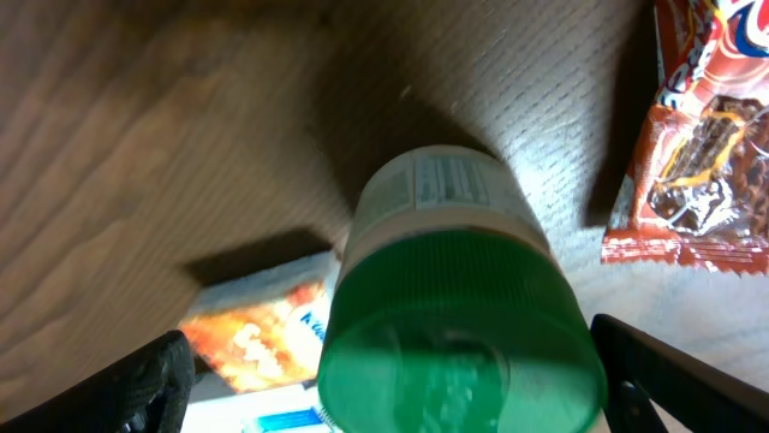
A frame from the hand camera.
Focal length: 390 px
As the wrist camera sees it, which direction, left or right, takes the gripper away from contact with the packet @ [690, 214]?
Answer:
left
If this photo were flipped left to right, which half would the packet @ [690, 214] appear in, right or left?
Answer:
left
